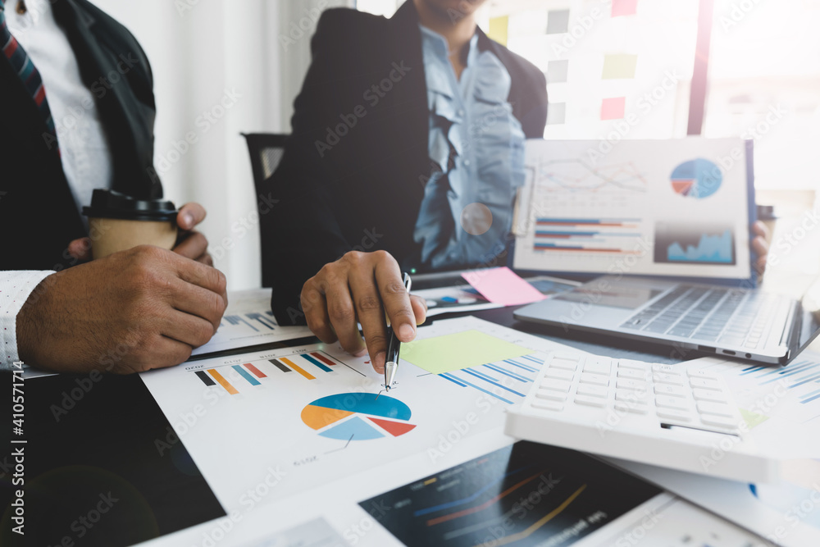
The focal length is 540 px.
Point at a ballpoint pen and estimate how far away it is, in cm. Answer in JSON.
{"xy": [393, 348], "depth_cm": 36.9}
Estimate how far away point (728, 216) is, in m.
0.667
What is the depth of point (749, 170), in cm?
66.8
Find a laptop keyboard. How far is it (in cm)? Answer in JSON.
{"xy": [709, 316], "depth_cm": 49.3}
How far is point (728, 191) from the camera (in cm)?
67.4
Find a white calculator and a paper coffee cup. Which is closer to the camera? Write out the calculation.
White calculator: at (640, 417), depth ≈ 26.1 cm
Paper coffee cup: at (129, 222), depth ≈ 43.3 cm
Depths: 26.1 < 43.3
Closer: white calculator
